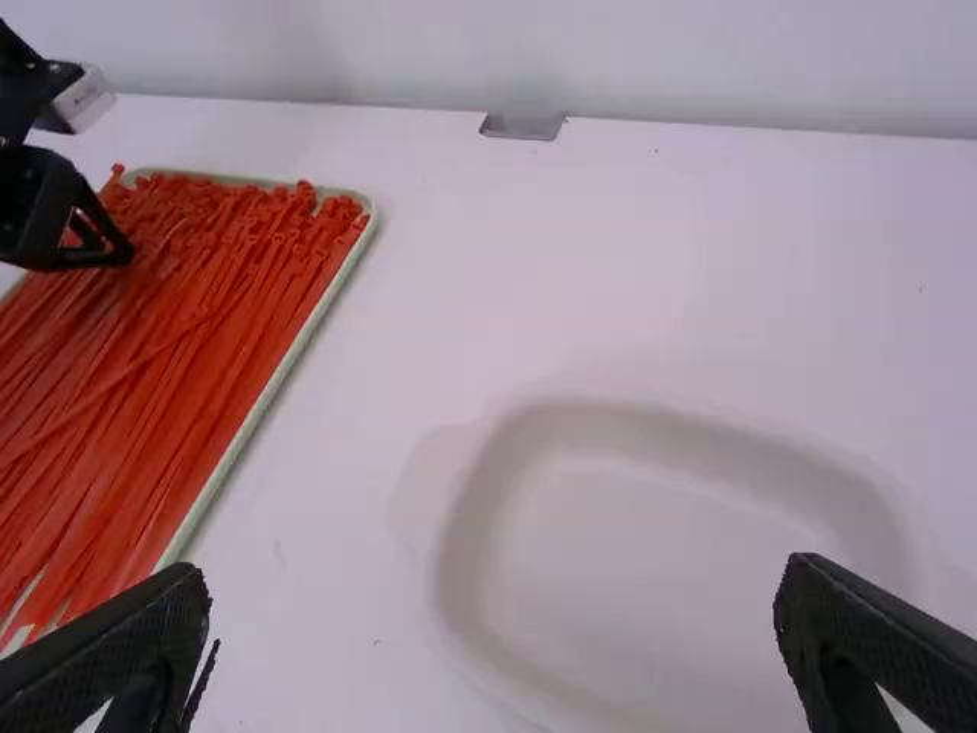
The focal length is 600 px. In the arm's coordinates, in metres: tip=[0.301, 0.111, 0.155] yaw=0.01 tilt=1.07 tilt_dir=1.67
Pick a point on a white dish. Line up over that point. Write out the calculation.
White dish: pixel (608, 545)
Spot straight below the gripper: (566, 707)
Gap right in the image: about 0.023 m
Gap up in the image: about 0.069 m
Image right, in the arm's axes = (cos(yaw), sin(yaw)) = (cos(0.01), sin(0.01)) = (1.000, 0.010)
Image up, in the arm's axes = (-sin(yaw), cos(yaw)) = (-0.010, 1.000)
Move = gap right * image right + gap up * image up = 0.023 * (1.000, 0.010) + 0.069 * (-0.010, 1.000) = (0.022, 0.069) m
Goal = tip + move = (0.301, 0.111) + (0.022, 0.069) = (0.323, 0.180) m
Distance to move = sqrt(0.022^2 + 0.069^2) = 0.072 m
Lined up already (within 0.02 m)? 0.072 >= 0.02, so no
